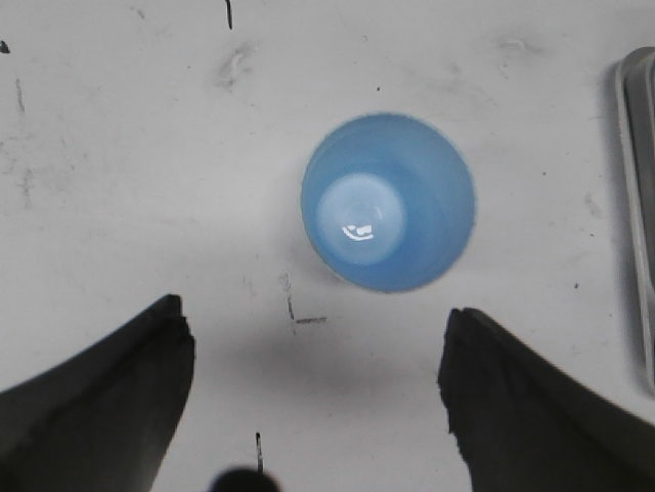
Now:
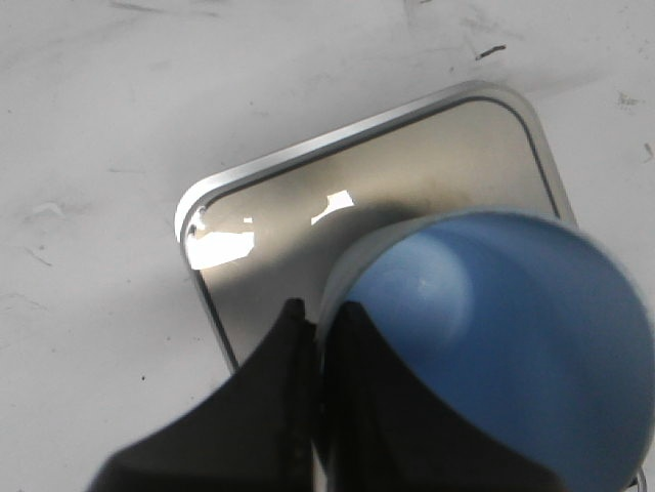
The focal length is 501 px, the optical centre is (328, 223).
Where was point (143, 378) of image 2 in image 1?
[543, 175]
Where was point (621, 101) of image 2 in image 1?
out of view
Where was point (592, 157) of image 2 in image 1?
out of view
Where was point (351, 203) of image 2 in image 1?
out of view
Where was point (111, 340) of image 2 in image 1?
[531, 142]
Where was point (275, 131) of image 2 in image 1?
out of view
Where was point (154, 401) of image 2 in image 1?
[546, 192]
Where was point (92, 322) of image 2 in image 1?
[523, 126]
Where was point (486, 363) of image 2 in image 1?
out of view
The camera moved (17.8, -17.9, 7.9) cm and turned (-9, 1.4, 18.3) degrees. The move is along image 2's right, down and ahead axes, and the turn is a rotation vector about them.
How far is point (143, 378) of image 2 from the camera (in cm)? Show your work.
Same point in image 1: (543, 175)
Lens distortion: small
Without the rotation = (543, 175) rotated by (9, -1.4, -18.3) degrees = (497, 30)
Shift in x = 497 - 143 = 354 px
Pixels from centre = 497 - 328 = 169 px
Depth = (focal length × move right - pixels from centre × move ahead) / shift = (501 × 17.8 - 169 × 7.9) / 354 = (8917.8 - 1335.1) / 354 = 7582.7 / 354 = 21.4 cm
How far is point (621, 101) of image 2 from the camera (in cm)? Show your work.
Same point in image 1: out of view, so can't triangulate
Estimated depth ≈ 23.2 cm
